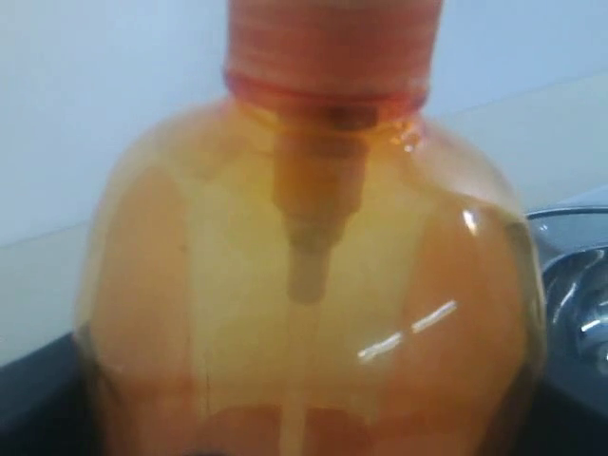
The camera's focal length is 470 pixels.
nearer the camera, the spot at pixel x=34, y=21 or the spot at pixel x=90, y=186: the spot at pixel x=34, y=21
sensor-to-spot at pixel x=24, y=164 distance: 45.1 cm
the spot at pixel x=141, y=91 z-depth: 46.6 cm
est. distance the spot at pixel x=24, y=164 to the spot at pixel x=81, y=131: 6.1 cm
